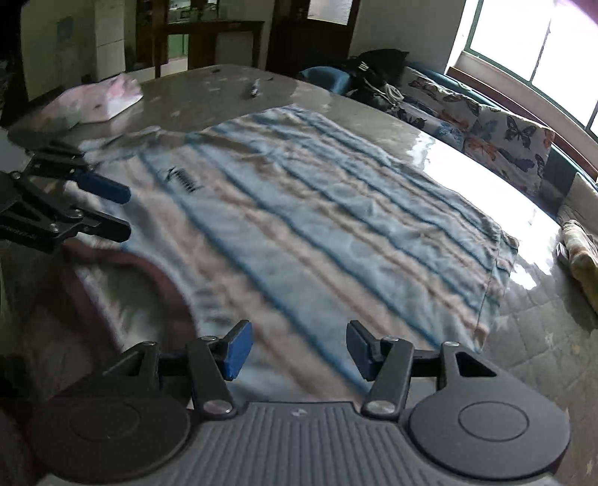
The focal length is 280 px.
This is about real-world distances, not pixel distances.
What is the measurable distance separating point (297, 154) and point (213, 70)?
0.539 meters

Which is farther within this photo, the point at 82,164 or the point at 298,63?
the point at 298,63

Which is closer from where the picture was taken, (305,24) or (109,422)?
(109,422)

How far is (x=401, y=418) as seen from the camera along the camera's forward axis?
0.168 feet

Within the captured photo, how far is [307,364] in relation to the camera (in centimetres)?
16.6

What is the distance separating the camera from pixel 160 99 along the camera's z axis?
442 millimetres

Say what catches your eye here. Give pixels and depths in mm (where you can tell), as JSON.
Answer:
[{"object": "reddish underside", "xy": [157, 276], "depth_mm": 182}, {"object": "quilted mattress", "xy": [541, 336]}]

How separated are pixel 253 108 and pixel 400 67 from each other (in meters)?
1.672

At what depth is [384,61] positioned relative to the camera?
4.892 ft

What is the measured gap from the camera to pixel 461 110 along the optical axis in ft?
4.460

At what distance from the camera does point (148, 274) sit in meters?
0.184

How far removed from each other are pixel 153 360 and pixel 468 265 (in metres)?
0.283

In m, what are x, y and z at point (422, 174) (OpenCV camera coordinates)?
(0.178, -0.120, 0.358)

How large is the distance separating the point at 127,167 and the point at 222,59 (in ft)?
10.204

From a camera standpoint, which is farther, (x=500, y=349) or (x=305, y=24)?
(x=305, y=24)

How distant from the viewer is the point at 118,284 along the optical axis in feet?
0.582

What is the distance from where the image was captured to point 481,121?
131.4cm

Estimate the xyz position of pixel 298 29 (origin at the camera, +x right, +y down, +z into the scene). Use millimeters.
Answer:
(-2, -2193, 1996)
